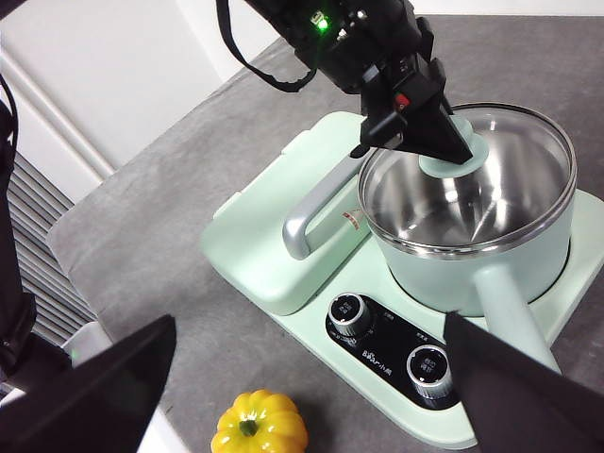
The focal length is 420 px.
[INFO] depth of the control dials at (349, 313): 14 inches.
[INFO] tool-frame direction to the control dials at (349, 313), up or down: Down.
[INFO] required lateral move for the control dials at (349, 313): Right.
